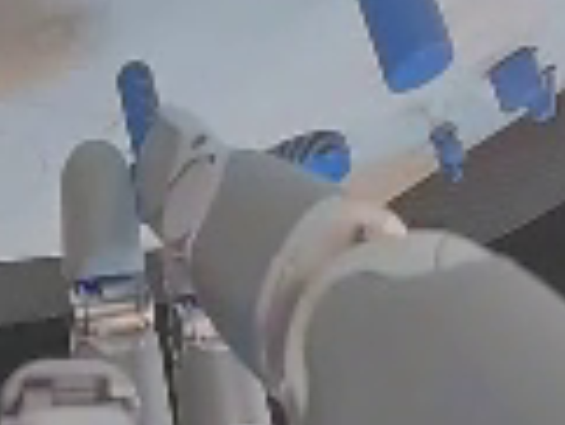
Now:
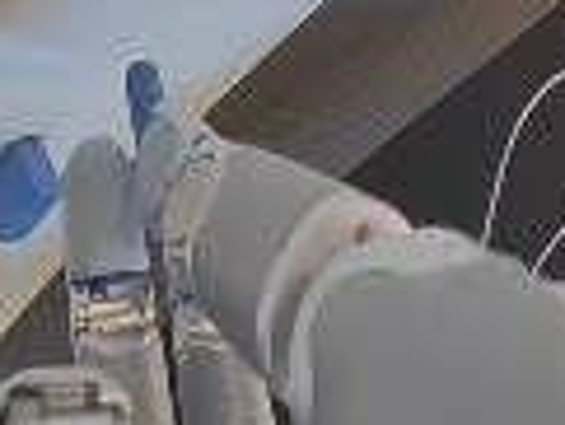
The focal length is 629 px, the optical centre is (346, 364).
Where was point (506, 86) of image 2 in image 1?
out of view
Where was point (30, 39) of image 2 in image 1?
out of view
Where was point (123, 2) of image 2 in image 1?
out of view
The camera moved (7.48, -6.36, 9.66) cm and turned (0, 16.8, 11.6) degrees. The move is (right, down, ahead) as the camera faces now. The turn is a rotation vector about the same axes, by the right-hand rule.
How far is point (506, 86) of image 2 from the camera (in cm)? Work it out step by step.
Match in image 1: out of view, so can't triangulate
Estimated depth ≈ 68.8 cm
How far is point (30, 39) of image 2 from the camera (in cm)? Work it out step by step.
Match in image 1: out of view, so can't triangulate
Estimated depth ≈ 13.9 cm
